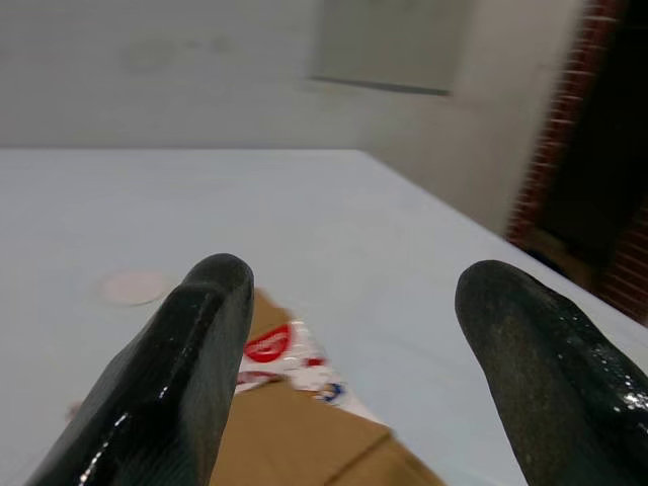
> Between the point at (580,20) and the carton at pixel (293,425), which is nearer the lens? Reply in plain English.
Comparing the carton at pixel (293,425) and the point at (580,20), the smaller distance from the camera belongs to the carton at pixel (293,425).
> Of the two, the point at (511,400) and the point at (489,138), which is closest to the camera? Reply in plain English.
In this photo, of the point at (511,400) and the point at (489,138), the one closer to the camera is the point at (511,400).
> Please tell me whether the point at (604,306) or the point at (275,143) is farther from the camera. Reply in plain English.
In this photo, of the point at (604,306) and the point at (275,143), the more distant one is the point at (275,143).
> what depth is the point at (317,313) at
Reply in plain English.
The range from the camera to the point at (317,313) is 30.3 centimeters.
> Compute the norm of the vector from the carton at pixel (293,425) to the point at (535,131). Reply in plain English.
The carton at pixel (293,425) and the point at (535,131) are 95.3 centimeters apart.
> What's the depth to the point at (535,131)? Reply in plain English.
The distance from the camera to the point at (535,131) comes out to 93.9 centimeters.
> How far apart, point to point, are the point at (317,313) and the point at (604,306)? Reply in plain English.
The direct distance between the point at (317,313) and the point at (604,306) works out to 26.4 centimeters.
> How much is the distance from the point at (511,400) to the point at (489,138)? Reply in plain English.
A straight line from the point at (511,400) to the point at (489,138) would be 91.7 centimeters long.
